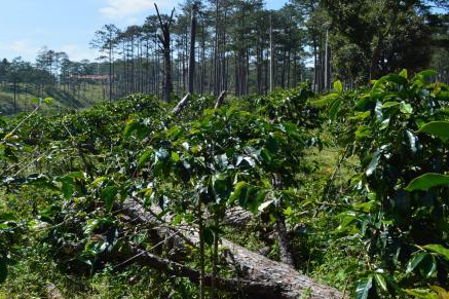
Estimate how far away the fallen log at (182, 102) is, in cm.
638.7
